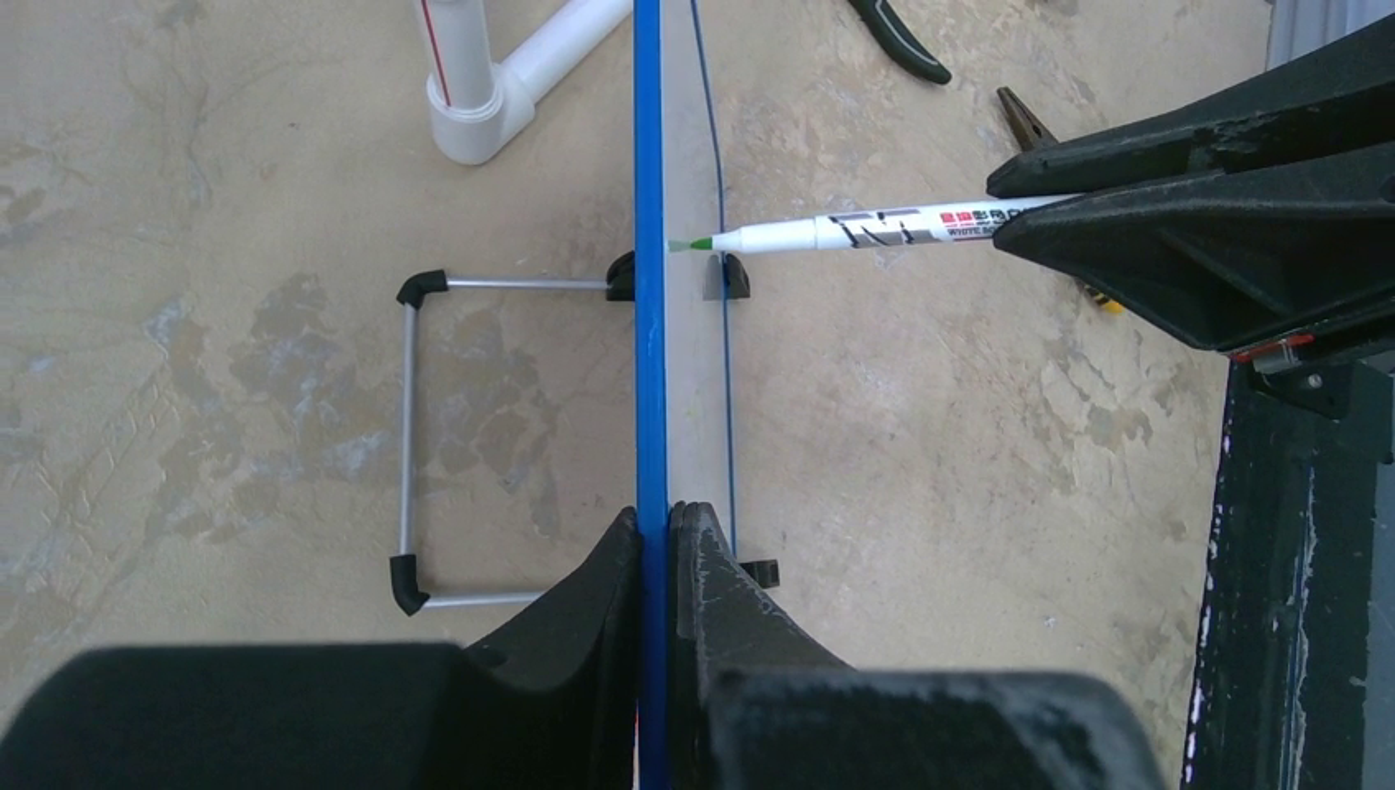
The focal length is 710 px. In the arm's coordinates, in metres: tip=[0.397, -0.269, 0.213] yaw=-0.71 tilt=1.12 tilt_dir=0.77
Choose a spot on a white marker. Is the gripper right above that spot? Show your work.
White marker: at (872, 227)
Going straight down, the gripper lands at: (670, 517)
Error right in the picture: about 0.056 m
Error up in the picture: about 0.081 m
Picture right, in the arm's axes = (cos(yaw), sin(yaw)) = (cos(-0.71), sin(-0.71)) = (0.758, -0.652)
Picture up, in the arm's axes = (-sin(yaw), cos(yaw)) = (0.652, 0.758)
Move = error right * picture right + error up * picture up = 0.056 * (0.758, -0.652) + 0.081 * (0.652, 0.758) = (0.095, 0.025) m
Goal = tip + move = (0.397, -0.269) + (0.095, 0.025) = (0.492, -0.244) m
Length of the move = sqrt(0.095^2 + 0.025^2) = 0.098 m
Lined up (within 0.02 m)? 0.098 >= 0.02, so no
